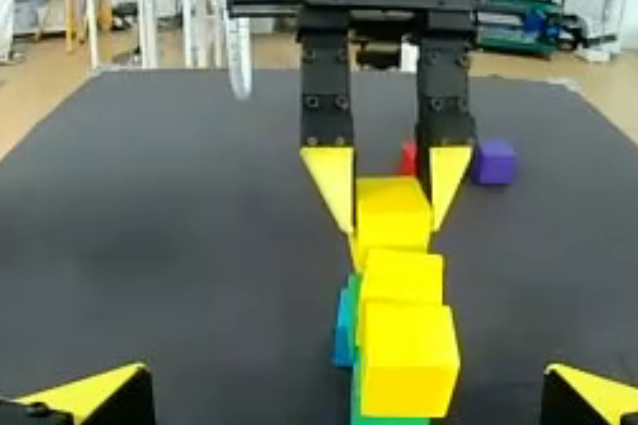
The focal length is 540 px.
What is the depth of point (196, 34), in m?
2.632
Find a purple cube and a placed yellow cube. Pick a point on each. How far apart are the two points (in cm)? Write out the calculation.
Purple cube: pixel (494, 164), depth ≈ 45.3 cm
Placed yellow cube: pixel (397, 273), depth ≈ 20.5 cm
Offset across the image ≈ 11.0 cm
Depth offset = 45.3 - 20.5 = 24.8 cm
Distance = sqrt(offset across the image^2 + depth offset^2) = sqrt(11.0^2 + 24.8^2) = 27.1 cm
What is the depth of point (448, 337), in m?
0.175
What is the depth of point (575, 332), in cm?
30.2
